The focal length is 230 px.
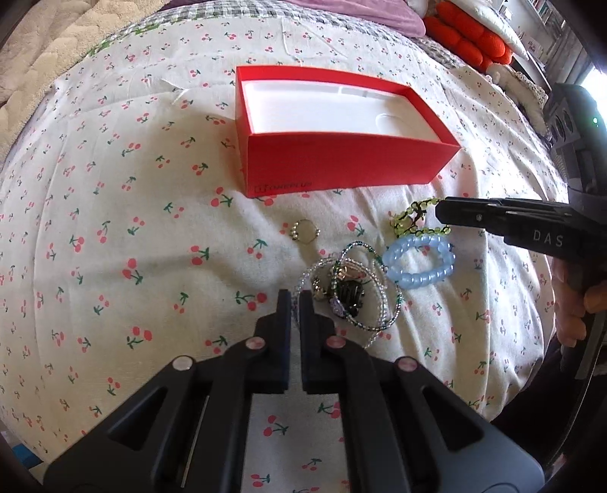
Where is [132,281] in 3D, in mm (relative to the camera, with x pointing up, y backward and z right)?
(-27, -117, -99)

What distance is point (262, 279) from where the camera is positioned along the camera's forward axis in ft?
0.449

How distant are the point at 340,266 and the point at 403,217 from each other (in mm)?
72

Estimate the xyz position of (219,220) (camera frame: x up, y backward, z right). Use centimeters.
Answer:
(1.2, -14.2, -4.6)

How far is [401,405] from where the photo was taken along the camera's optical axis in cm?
4.9

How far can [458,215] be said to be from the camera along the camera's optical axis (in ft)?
0.451

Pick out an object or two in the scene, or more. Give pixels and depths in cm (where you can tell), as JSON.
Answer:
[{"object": "open red box", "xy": [341, 162], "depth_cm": 14.7}, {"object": "dark pendant", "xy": [349, 294], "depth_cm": 14.0}, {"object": "small ring", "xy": [305, 231]}, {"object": "pale blue bead bracelet", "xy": [417, 261]}, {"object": "cherry-print bedspread", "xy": [113, 227], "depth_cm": 12.7}]

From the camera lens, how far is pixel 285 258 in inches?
5.75

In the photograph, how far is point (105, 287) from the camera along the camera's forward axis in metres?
0.111

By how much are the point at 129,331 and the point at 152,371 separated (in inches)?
1.10

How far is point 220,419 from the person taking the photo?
0.143 feet

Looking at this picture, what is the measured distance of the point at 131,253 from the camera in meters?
0.123

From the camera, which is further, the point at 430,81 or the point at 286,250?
the point at 430,81

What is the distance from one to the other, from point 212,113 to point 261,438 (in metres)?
0.243

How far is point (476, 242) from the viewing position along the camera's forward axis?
17.4 centimetres

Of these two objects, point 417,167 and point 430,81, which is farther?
point 430,81

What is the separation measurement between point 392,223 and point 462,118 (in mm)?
328

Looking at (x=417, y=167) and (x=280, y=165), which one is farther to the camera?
(x=417, y=167)
